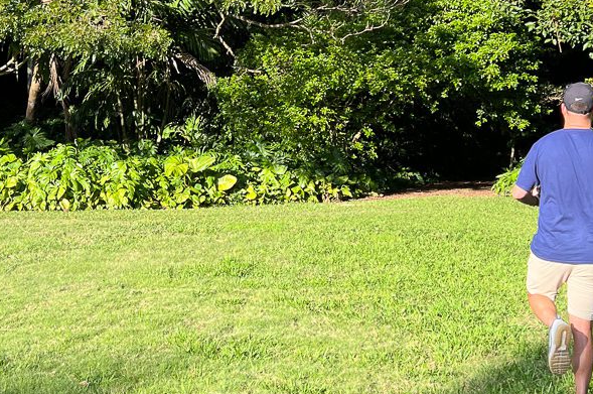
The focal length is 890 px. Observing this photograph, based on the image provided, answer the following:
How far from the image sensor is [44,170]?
440 inches

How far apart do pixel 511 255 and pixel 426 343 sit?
3048mm

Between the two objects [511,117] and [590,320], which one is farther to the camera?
[511,117]

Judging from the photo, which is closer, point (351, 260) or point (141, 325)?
point (141, 325)

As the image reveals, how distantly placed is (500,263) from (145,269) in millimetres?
3013

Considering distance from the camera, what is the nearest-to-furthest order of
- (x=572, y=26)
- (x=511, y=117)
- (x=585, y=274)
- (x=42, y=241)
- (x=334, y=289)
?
1. (x=585, y=274)
2. (x=334, y=289)
3. (x=42, y=241)
4. (x=572, y=26)
5. (x=511, y=117)

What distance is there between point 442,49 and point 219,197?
4.28m

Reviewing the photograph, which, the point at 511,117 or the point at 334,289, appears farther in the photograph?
the point at 511,117

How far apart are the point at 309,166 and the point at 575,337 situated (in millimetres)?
8690

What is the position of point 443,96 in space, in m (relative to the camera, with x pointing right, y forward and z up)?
(2.19, 13.32, 1.50)

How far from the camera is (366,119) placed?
43.3 feet

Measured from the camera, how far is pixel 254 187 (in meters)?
11.9

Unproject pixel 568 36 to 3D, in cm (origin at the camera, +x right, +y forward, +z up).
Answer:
(366, 1205, 216)

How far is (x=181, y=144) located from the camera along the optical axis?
1467cm

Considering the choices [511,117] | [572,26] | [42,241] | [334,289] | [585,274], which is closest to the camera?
[585,274]

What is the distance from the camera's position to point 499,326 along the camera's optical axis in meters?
5.66

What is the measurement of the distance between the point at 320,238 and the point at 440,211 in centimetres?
279

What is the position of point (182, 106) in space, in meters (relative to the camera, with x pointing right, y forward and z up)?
(-1.98, 15.40, 1.58)

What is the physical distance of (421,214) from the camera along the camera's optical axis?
422 inches

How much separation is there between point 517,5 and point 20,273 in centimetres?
842

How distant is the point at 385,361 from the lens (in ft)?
16.2

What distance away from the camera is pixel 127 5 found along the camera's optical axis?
34.6 feet

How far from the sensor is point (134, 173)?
11.1 metres
